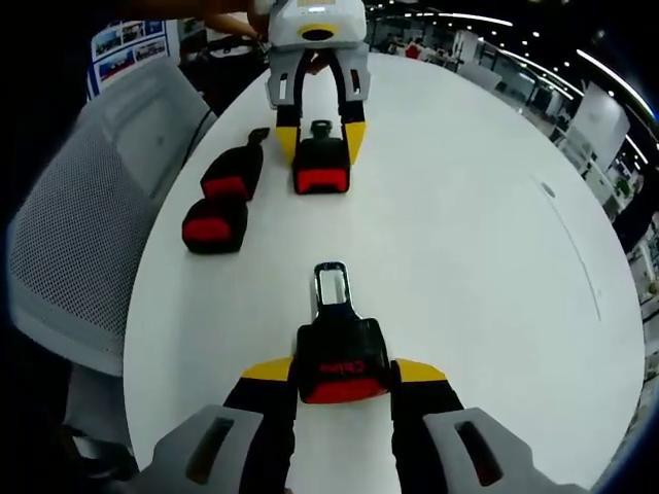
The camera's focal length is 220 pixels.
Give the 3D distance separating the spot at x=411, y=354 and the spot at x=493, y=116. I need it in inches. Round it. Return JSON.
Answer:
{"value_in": 28}
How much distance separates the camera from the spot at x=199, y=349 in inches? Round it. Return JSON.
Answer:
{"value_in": 5}
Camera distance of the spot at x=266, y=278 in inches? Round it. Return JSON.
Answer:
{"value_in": 6}
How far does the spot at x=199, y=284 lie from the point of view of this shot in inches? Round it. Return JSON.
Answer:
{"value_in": 6}
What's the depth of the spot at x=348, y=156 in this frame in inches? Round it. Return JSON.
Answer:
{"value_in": 8}
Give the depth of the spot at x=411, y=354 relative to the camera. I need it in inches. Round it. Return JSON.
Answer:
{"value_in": 5}
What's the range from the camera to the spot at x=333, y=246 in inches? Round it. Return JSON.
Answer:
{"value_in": 7}
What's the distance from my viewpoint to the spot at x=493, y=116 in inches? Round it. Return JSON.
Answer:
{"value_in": 17}
